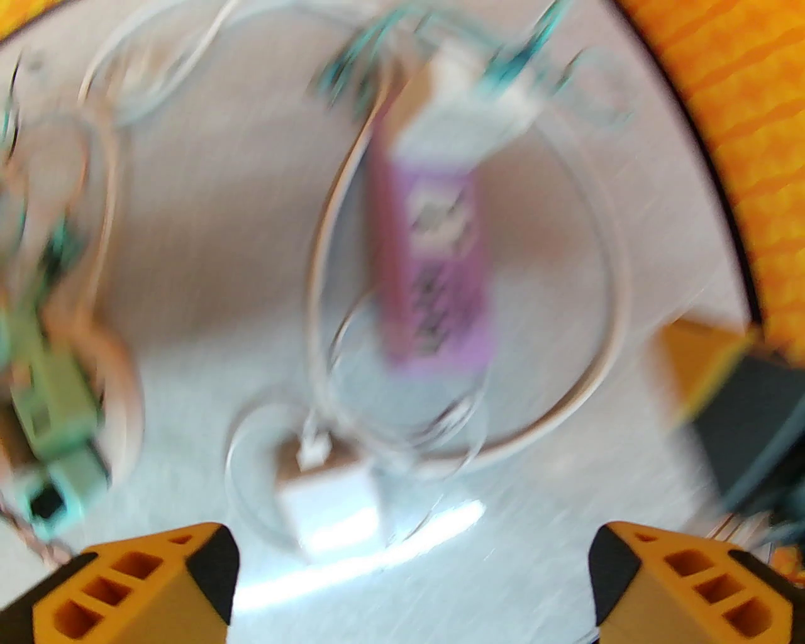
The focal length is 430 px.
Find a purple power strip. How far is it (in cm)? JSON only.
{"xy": [426, 226], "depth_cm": 20.7}
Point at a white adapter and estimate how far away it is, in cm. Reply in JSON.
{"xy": [445, 119], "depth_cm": 17.1}
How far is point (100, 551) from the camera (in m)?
0.062
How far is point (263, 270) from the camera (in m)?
0.219
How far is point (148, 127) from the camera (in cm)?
20.2
